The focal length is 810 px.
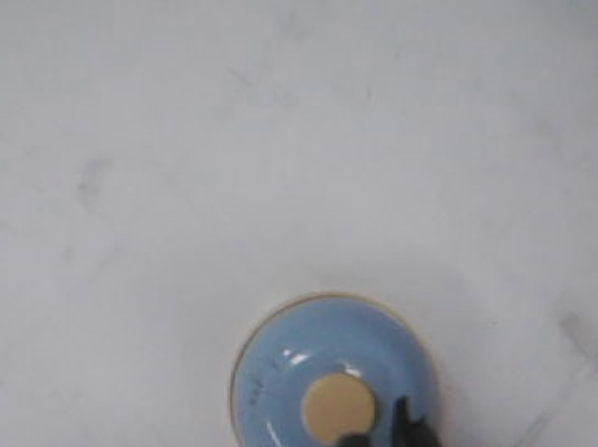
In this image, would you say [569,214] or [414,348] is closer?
[414,348]

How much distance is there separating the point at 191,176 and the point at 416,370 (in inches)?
3.59

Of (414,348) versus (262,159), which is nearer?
(414,348)

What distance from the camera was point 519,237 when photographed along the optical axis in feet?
0.840

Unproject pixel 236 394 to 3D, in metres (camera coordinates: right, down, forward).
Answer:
(-0.018, 0.048, 0.230)

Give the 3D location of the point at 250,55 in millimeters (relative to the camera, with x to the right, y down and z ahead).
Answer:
(-14, -52, 259)

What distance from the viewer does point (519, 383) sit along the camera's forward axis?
9.91 inches

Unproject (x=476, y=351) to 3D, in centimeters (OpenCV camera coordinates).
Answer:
(5.6, 4.1, 25.2)

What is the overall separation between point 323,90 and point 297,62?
0.47 inches

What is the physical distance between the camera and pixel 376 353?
21.6cm

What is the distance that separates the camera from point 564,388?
0.826 feet

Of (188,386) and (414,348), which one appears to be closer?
(414,348)

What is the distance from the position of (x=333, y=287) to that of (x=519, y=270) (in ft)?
0.196

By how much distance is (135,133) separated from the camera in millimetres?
255

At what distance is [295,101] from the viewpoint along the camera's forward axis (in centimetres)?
25.8

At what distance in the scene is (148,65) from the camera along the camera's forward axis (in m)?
0.257

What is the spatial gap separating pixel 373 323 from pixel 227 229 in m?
0.058

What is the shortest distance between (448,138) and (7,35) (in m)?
0.136

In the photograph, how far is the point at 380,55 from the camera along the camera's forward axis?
0.853 ft

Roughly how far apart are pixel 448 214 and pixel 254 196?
6.1cm

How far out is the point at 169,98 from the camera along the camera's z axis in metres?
0.257
